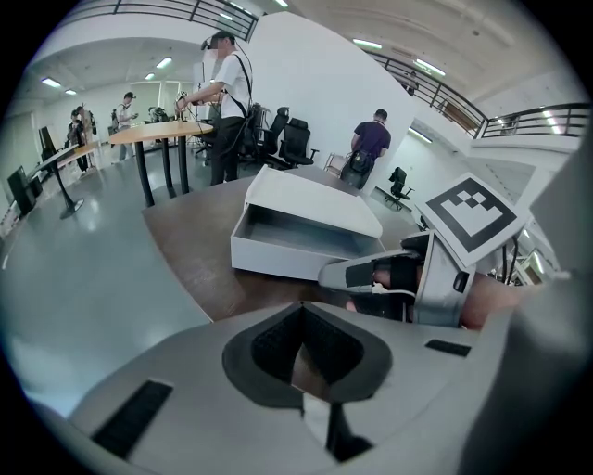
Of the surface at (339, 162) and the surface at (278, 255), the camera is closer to the surface at (278, 255).
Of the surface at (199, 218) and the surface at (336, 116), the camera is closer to the surface at (199, 218).
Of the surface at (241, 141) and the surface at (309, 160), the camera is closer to the surface at (241, 141).
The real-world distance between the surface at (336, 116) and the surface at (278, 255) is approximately 2535 mm.
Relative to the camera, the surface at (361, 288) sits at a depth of 108 mm.
